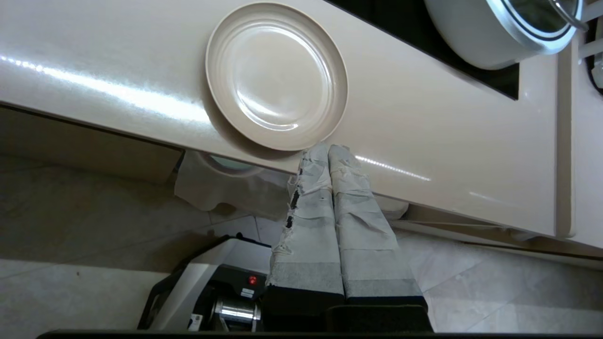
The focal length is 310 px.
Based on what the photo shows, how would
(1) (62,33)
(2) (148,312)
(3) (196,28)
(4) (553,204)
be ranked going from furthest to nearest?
(2) (148,312)
(4) (553,204)
(3) (196,28)
(1) (62,33)

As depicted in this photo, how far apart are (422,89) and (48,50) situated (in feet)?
1.76

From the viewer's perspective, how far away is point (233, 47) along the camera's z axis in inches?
15.69

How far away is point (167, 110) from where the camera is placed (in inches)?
14.05

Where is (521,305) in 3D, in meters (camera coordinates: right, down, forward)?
(1.520, 0.911, 2.099)

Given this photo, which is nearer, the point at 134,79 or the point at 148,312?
the point at 134,79

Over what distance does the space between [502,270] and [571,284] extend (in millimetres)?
872

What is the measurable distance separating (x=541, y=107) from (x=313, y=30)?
637 mm

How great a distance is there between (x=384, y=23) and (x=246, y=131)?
32.4 cm

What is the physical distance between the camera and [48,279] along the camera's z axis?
101.2 cm

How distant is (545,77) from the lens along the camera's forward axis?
0.75 meters

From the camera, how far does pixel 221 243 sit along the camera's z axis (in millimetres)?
1029

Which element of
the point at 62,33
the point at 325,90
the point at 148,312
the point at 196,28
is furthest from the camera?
the point at 148,312

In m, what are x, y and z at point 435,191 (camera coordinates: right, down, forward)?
(0.238, 0.032, 0.545)

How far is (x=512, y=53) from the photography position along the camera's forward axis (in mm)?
548

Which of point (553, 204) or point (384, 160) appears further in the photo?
point (553, 204)

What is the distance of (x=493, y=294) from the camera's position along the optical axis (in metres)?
1.98

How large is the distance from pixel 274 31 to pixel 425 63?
0.30m

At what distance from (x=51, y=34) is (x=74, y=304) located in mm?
1066

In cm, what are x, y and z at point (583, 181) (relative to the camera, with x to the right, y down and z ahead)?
(74.0, 2.1, 79.6)

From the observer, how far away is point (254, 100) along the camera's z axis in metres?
0.40

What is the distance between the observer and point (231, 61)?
0.40m

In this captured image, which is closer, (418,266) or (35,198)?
(35,198)
